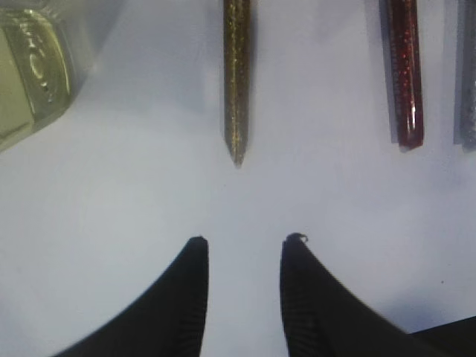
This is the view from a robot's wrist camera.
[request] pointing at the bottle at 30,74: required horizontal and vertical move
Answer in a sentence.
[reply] The move is 9.9 cm left and 5.1 cm up.
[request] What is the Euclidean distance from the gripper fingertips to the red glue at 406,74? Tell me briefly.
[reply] Estimated at 14.4 cm.
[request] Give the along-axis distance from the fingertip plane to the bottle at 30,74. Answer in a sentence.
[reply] I'd say 7.4 cm.
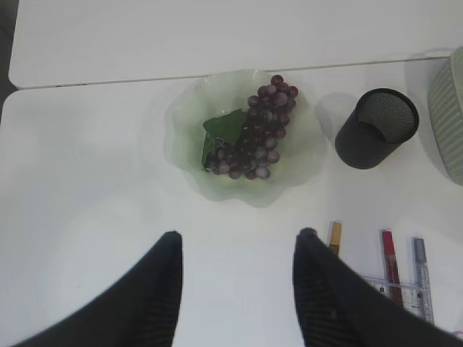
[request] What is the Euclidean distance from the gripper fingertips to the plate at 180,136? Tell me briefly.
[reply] Estimated at 41.4 cm.
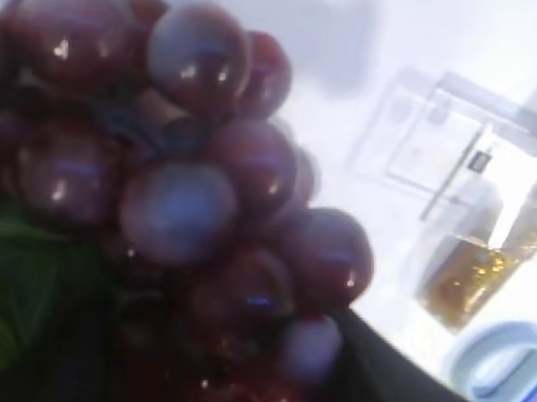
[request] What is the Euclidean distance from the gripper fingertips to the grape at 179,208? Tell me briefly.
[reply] Estimated at 4.9 cm.
